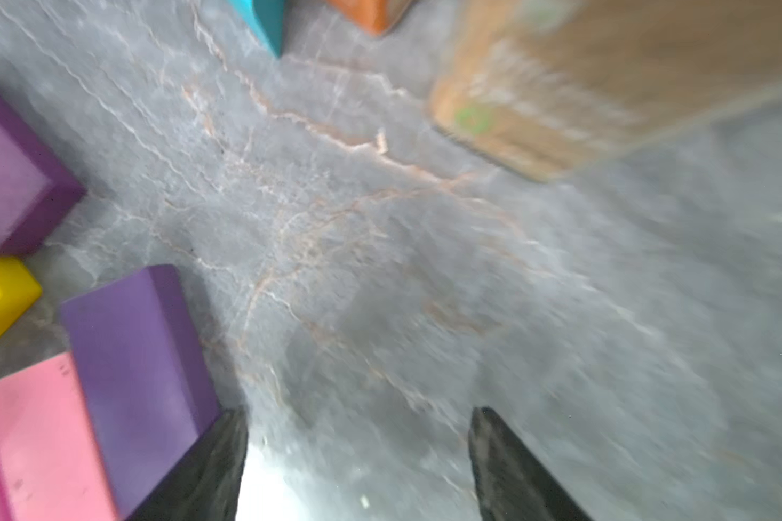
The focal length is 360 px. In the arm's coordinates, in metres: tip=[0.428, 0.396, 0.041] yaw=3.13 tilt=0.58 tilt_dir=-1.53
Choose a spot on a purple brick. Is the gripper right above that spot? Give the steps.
Purple brick: at (140, 374)
Going straight down, the gripper lands at: (361, 399)
Gap right in the image ≈ -0.064 m
Gap up in the image ≈ 0.009 m
Image right, in the arm's axes = (cos(yaw), sin(yaw)) = (cos(3.13), sin(3.13)) = (-1.000, 0.012)
Image up, in the arm's axes = (-sin(yaw), cos(yaw)) = (-0.012, -1.000)
Move = gap right × image right + gap up × image up = -0.064 × (-1.000, 0.012) + 0.009 × (-0.012, -1.000) = (0.064, -0.010) m
New position = tip + move = (0.428, 0.396) + (0.064, -0.010) = (0.492, 0.386) m
Length of the move = √(0.064² + (-0.010)²) = 0.065 m
Lined up (within 0.02 m)? 0.065 ≥ 0.02, so no
